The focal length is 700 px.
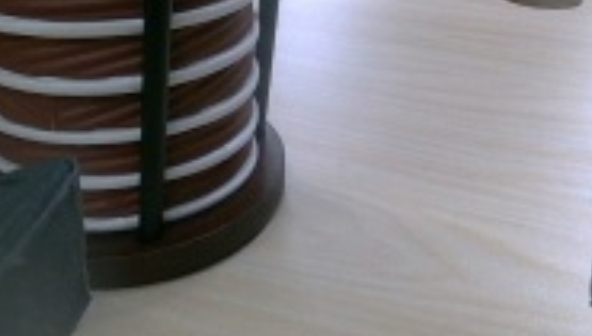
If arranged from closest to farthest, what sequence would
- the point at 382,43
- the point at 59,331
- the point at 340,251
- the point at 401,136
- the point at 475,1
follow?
the point at 59,331 < the point at 340,251 < the point at 401,136 < the point at 382,43 < the point at 475,1

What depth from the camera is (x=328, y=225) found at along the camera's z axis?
224 mm

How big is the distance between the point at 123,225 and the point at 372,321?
0.242 ft

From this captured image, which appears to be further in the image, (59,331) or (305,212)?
(305,212)

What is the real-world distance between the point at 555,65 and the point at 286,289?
20.5 cm

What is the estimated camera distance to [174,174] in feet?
0.628

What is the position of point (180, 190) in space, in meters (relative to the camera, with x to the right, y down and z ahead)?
(-0.033, 0.006, 0.197)

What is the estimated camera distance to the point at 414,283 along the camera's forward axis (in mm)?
201

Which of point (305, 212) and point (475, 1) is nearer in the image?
point (305, 212)

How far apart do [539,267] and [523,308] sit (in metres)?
0.020

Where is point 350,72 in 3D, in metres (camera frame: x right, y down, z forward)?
(0.025, -0.045, 0.326)

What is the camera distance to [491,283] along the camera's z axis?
0.202m

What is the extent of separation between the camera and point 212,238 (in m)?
0.201

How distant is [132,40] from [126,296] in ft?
0.236

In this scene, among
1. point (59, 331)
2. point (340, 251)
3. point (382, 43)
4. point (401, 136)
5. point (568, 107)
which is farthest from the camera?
point (382, 43)

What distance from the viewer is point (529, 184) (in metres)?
0.247

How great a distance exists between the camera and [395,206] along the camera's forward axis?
233 millimetres

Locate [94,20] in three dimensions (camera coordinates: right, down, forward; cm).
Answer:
(-4.8, -3.5, 16.4)

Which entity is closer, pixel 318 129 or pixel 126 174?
pixel 126 174

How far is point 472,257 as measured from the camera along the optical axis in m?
0.211

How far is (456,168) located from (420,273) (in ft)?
0.204

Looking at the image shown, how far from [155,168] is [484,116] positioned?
6.22 inches

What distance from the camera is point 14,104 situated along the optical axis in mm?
179
